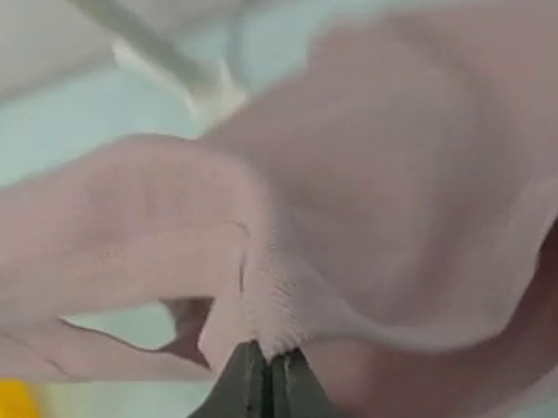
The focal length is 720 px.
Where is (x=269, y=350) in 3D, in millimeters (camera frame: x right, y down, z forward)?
(-2, 26, 133)

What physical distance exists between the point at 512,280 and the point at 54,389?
43.7 centimetres

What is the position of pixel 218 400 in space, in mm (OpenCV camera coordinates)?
(-9, 28, 105)

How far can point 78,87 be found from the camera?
33.97 inches

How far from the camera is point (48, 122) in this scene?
870 mm

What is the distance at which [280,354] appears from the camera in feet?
0.427

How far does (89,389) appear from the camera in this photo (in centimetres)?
62.2

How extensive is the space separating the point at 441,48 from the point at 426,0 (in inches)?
2.20

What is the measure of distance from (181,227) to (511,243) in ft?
0.722

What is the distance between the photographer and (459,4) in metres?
0.565

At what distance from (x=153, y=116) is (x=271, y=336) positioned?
628 mm

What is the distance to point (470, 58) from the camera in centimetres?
54.3

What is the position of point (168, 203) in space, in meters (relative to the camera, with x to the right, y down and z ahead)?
(-0.044, -0.002, 0.289)

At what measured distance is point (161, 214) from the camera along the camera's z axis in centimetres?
29.2

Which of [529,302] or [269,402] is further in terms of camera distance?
[529,302]

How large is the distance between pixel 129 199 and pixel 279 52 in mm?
406

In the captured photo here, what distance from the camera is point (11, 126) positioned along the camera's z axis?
0.920 meters

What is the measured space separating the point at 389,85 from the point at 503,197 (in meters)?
0.140

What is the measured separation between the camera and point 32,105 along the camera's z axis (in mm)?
911
